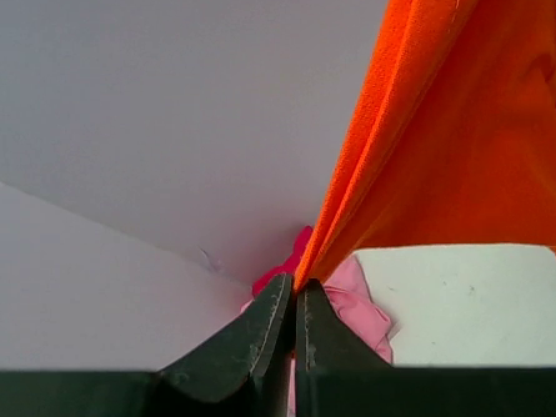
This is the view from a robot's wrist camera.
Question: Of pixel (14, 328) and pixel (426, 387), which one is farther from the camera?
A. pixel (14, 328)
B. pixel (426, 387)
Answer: A. pixel (14, 328)

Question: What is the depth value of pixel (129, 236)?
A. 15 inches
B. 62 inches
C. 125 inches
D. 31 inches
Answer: D. 31 inches

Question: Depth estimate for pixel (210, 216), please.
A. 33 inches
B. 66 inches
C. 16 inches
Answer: A. 33 inches

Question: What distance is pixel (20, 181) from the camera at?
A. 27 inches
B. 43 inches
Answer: A. 27 inches

